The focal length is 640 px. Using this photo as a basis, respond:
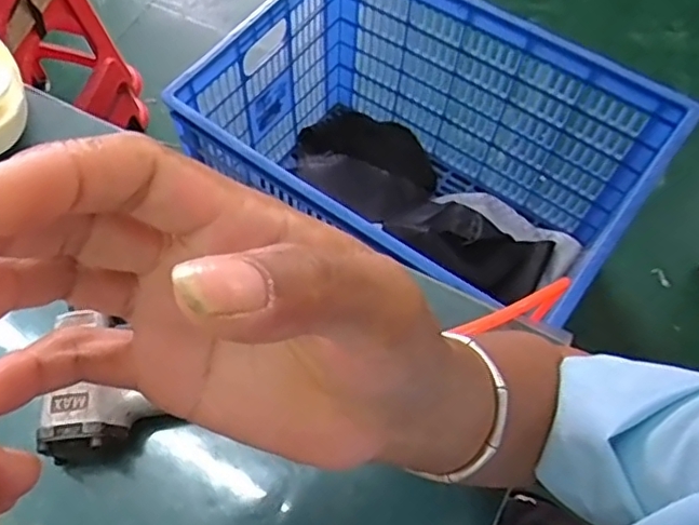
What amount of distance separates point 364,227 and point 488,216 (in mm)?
551

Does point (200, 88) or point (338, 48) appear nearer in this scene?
point (200, 88)

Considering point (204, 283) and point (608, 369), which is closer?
point (204, 283)

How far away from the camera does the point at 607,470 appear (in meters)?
0.281

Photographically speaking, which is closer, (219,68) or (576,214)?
(219,68)

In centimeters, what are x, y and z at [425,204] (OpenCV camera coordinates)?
(15.7, -12.2, 137.2)

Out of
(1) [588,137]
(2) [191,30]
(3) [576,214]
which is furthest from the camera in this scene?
(2) [191,30]

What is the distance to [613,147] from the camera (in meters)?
1.153

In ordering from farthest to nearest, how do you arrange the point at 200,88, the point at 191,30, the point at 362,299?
the point at 191,30 → the point at 200,88 → the point at 362,299

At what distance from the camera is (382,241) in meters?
0.871

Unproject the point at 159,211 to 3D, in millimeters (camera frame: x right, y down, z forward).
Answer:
(-45, -12, 148)

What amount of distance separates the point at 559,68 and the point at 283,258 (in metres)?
1.058

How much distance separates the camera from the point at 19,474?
165 mm

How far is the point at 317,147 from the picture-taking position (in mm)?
1526

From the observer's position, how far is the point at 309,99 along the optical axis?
140.4cm

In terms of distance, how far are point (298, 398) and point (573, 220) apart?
125.9cm

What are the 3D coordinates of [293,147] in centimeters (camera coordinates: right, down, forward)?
(-12.8, -26.1, 144.4)

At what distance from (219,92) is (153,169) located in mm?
995

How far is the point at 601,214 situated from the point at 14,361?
1.258 m

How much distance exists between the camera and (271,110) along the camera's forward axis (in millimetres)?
1290

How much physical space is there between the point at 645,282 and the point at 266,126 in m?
0.824

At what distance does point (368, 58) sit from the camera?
1.335 metres

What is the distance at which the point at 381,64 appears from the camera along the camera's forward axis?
132.3cm
